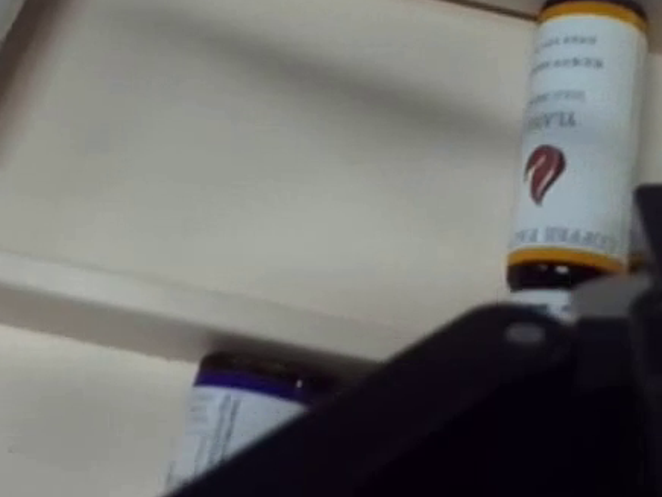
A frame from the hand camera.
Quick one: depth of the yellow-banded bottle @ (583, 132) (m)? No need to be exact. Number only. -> 0.21
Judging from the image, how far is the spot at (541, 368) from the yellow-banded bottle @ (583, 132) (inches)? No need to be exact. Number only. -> 4
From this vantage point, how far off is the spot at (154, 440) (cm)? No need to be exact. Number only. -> 21
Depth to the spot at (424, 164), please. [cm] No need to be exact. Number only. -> 23
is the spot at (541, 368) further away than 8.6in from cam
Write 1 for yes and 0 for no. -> 0
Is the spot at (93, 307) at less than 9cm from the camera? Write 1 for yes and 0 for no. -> 0
